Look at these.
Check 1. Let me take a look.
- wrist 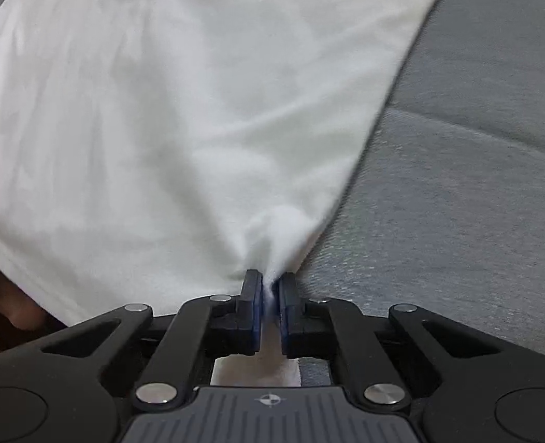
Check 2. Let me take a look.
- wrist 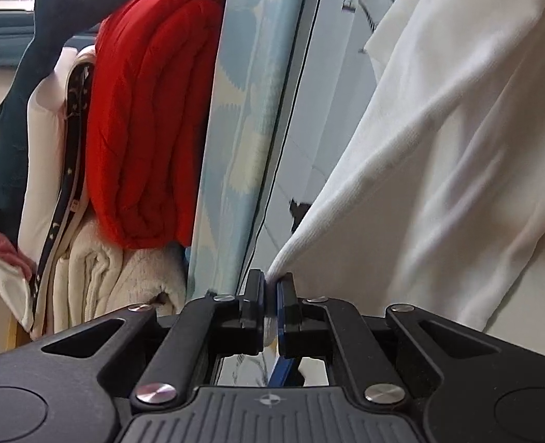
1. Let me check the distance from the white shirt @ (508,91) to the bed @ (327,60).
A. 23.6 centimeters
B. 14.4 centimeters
A
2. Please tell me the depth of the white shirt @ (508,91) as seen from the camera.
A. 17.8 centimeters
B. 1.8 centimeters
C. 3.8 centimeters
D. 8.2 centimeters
A
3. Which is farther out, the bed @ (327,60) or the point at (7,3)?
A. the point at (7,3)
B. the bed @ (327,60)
A
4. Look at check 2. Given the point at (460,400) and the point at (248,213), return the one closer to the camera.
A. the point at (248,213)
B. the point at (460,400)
B
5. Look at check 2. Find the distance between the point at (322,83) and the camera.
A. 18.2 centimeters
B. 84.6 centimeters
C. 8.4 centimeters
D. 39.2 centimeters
D
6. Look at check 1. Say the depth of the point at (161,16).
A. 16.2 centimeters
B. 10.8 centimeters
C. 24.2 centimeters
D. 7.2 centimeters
C
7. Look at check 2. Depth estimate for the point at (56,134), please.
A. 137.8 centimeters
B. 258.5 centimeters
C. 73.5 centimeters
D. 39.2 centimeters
C
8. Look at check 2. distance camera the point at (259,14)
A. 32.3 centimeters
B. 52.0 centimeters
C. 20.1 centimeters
B
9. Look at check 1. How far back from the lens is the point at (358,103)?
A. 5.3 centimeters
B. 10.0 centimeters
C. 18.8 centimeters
C
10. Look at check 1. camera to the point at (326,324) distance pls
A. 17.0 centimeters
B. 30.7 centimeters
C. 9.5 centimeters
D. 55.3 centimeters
C
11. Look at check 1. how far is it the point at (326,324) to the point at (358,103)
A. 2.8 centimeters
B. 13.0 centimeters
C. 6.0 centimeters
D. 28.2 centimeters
B
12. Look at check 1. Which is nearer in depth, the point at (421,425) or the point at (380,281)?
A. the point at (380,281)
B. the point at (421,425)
B
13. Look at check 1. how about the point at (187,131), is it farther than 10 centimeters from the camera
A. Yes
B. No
A
